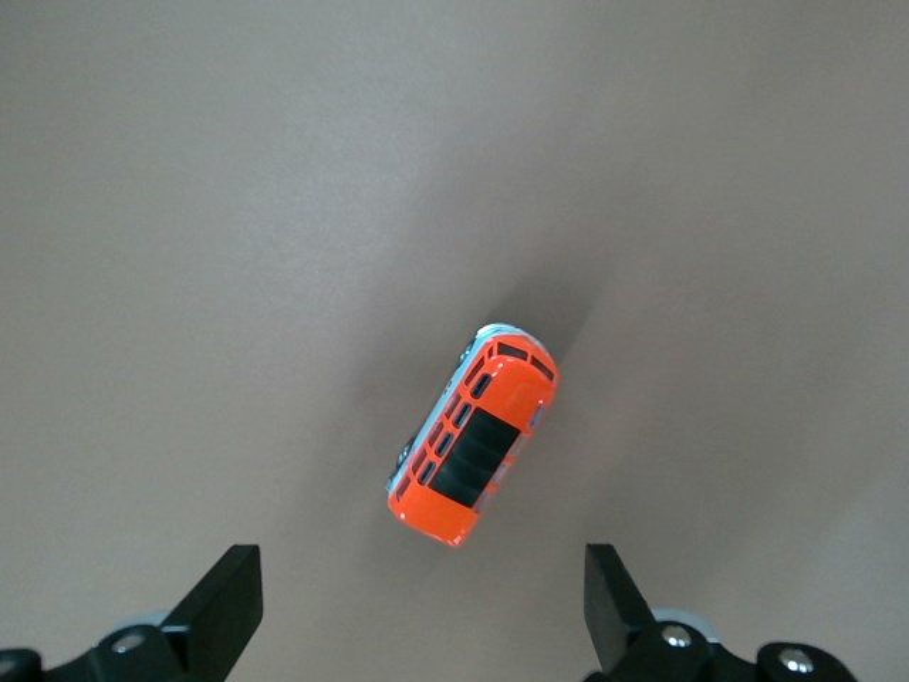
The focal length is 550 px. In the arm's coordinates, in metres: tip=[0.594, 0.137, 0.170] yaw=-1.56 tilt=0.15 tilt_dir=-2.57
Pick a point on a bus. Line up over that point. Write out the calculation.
Bus: pixel (473, 438)
Going straight down, the gripper lands at: (418, 389)
Gap right in the picture ≈ 0.027 m
Gap up in the picture ≈ -0.011 m
Picture right, in the arm's axes = (cos(yaw), sin(yaw)) = (cos(-1.56), sin(-1.56)) = (0.011, -1.000)
Picture up, in the arm's axes = (-sin(yaw), cos(yaw)) = (1.000, 0.011)
Move = gap right × picture right + gap up × picture up = 0.027 × (0.011, -1.000) + (-0.011) × (1.000, 0.011) = (-0.011, -0.027) m
Target = tip + move = (0.594, 0.137) + (-0.011, -0.027) = (0.583, 0.110) m
Distance to move = √((-0.011)² + (-0.027)²) = 0.029 m
Already lined up (within 0.02 m)? 0.029 ≥ 0.02, so no
